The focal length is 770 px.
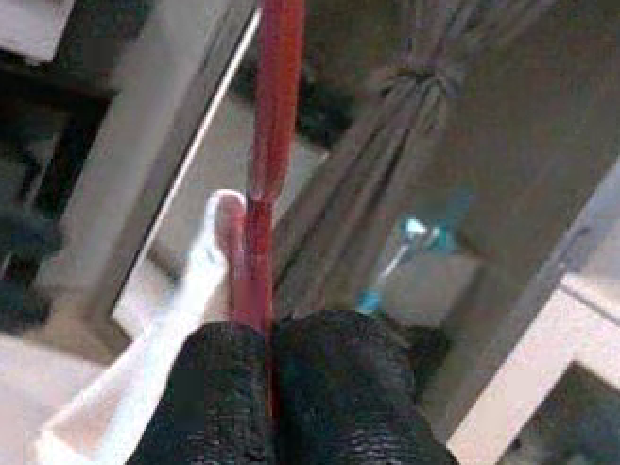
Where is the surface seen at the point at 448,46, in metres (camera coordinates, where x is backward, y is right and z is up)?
(-1.332, 0.227, 0.312)

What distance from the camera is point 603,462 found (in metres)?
0.937

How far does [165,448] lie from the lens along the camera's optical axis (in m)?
0.064

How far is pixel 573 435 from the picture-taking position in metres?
0.950

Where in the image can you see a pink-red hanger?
(278, 14)

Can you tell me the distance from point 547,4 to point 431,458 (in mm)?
1331

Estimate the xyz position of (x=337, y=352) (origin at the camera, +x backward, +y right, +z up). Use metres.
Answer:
(-0.082, 0.003, -0.013)

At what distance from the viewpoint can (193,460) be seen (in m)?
0.061

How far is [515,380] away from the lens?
3.162 ft

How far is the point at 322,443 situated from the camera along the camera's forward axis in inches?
2.69

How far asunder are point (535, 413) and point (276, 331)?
3.058 ft

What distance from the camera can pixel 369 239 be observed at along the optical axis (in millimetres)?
1356

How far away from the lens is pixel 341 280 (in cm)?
136.5
